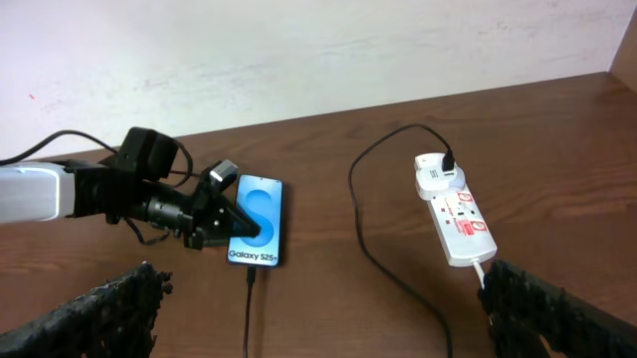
Query: To swap the white adapter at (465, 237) and the phone, which way should someone at the camera slide the phone, left or right?
Result: right
Query: In a left-right mirrored copy of the photo, which side of the phone is the white adapter on, right or left?
Result: left
